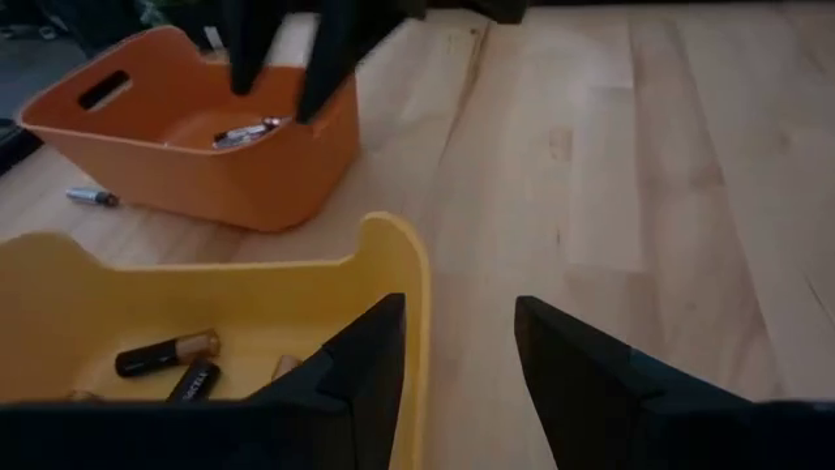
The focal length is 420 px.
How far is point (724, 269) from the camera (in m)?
0.224
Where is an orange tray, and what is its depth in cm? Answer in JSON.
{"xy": [132, 116], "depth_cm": 33.9}
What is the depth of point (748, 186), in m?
0.260
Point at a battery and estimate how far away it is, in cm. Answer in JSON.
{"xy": [192, 389], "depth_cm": 20.5}
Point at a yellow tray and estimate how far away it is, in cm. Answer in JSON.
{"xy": [88, 308], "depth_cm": 22.6}
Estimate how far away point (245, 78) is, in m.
0.218
